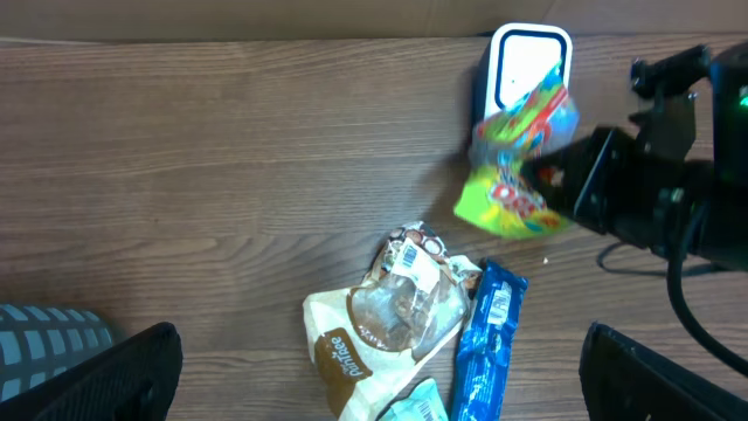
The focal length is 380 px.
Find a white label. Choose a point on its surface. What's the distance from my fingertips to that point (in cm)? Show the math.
Where the fingertips would meet: at (372, 346), depth ≈ 9.5 cm
White label: at (414, 264), depth ≈ 40.2 cm
Forward = object depth - fingertip depth = 40.2 - 9.5 = 30.7 cm
Right of the fingertips ≈ 4.1 cm
Down from the fingertips ≈ 2.2 cm
Total distance = sqrt(forward^2 + right^2 + down^2) = sqrt(30.7^2 + 4.1^2 + 2.2^2) = 31.1 cm
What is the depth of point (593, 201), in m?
0.255
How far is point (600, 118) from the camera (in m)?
0.484
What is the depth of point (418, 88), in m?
0.484
